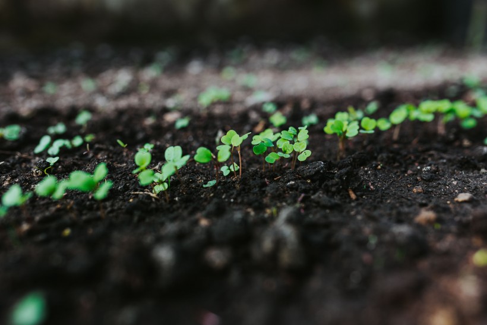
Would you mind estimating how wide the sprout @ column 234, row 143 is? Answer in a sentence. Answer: The physical width of the sprout @ column 234, row 143 comes out to 1.7cm.
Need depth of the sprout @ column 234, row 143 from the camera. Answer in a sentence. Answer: The sprout @ column 234, row 143 is at a depth of 26.8cm.
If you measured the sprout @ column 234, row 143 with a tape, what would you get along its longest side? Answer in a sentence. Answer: The estimate for the length of the sprout @ column 234, row 143 is 3.2cm.
